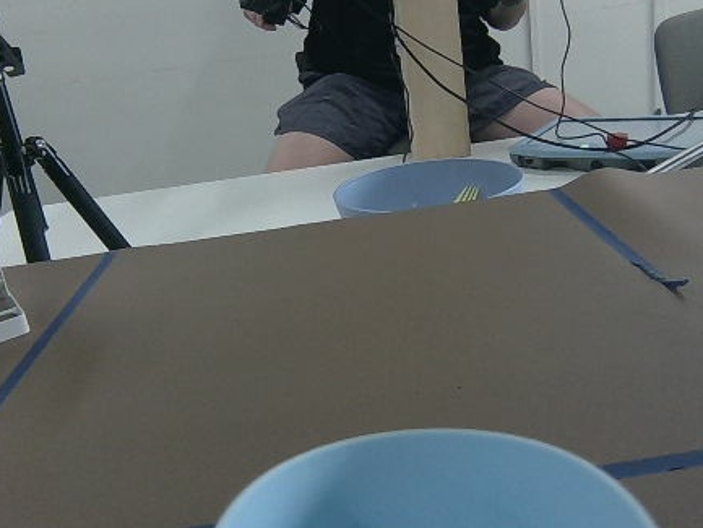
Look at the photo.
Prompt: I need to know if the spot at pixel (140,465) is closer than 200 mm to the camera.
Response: No.

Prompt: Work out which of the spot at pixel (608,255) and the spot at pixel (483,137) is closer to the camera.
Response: spot at pixel (608,255)

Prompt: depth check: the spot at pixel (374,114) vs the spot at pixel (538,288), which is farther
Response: spot at pixel (374,114)

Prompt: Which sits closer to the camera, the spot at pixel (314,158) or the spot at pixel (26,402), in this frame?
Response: spot at pixel (26,402)

